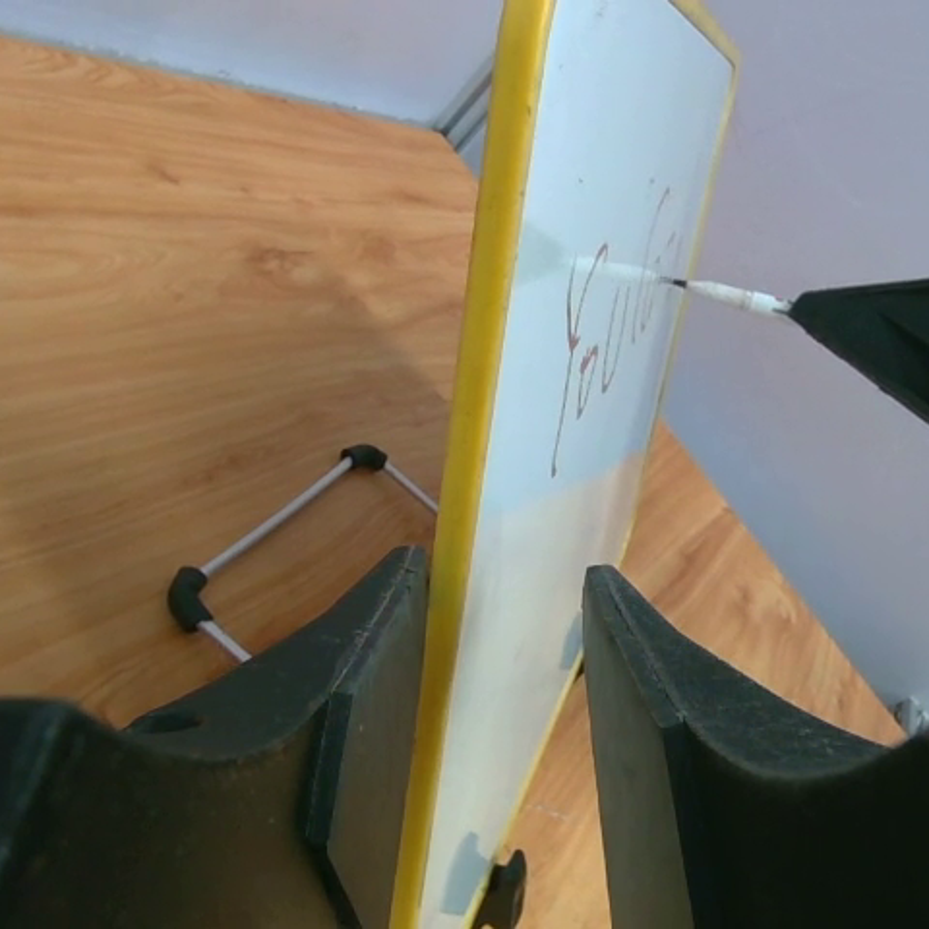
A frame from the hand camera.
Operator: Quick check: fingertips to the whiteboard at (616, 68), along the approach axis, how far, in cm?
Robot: Around 7.1 cm to go.
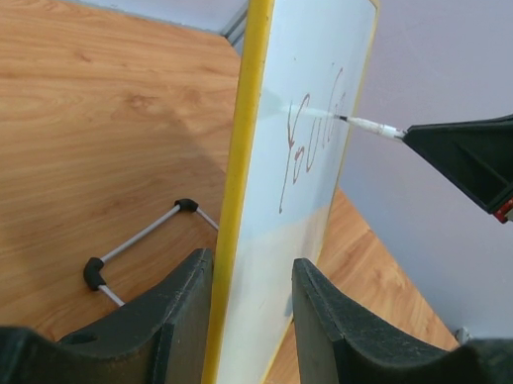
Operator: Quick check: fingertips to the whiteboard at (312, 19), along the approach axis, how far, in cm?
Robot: Around 7.3 cm to go.
